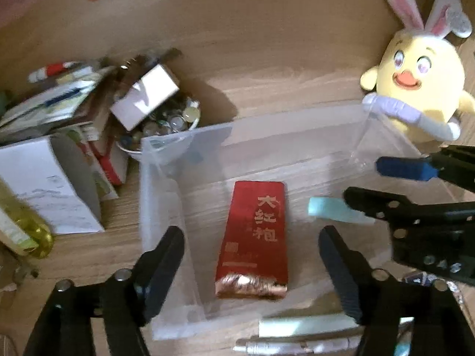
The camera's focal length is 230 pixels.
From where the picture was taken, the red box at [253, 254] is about 17 centimeters away.
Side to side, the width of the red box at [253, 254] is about 5 centimeters.
